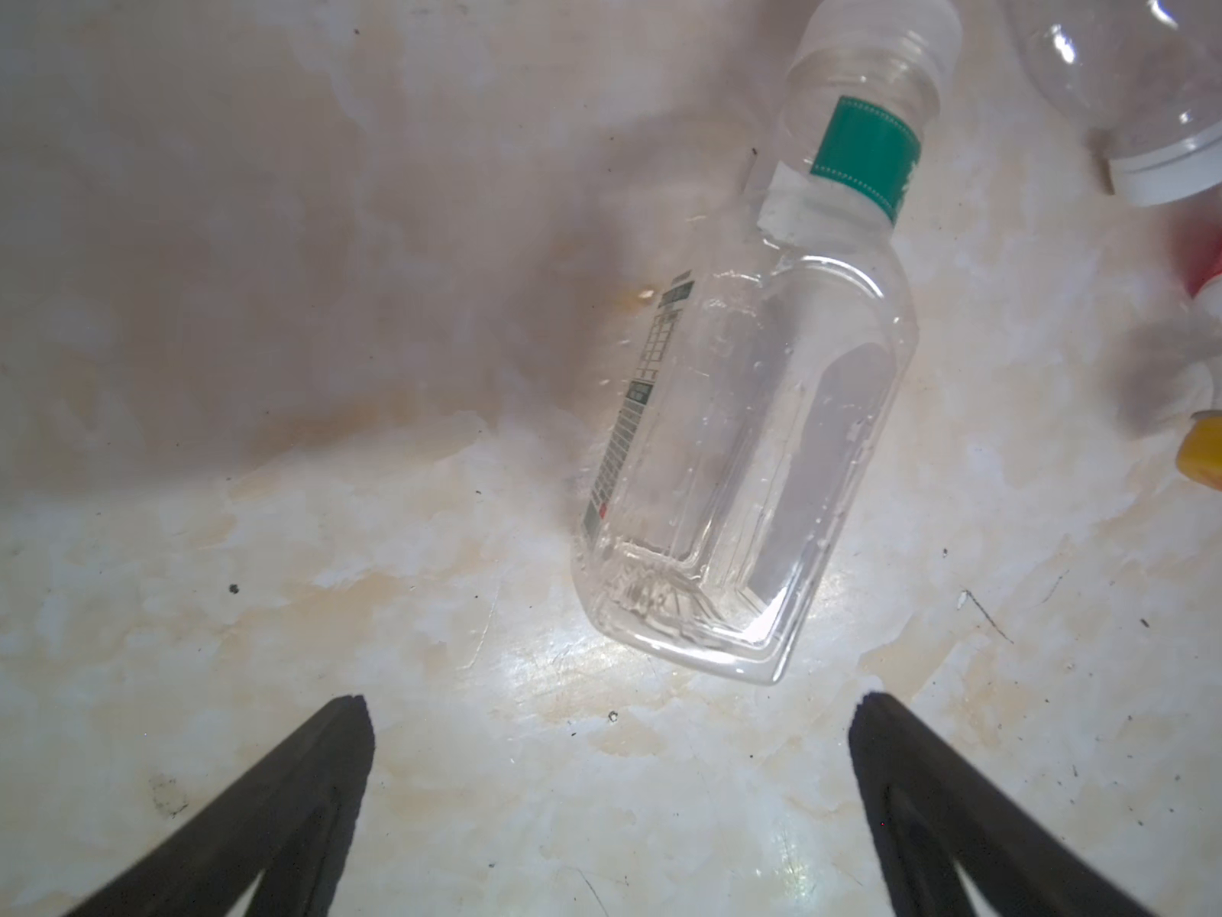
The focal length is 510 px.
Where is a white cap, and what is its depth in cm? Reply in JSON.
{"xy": [1156, 176], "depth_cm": 16.7}
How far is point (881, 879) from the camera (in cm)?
21.5
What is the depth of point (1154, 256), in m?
0.195
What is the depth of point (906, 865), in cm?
8.1
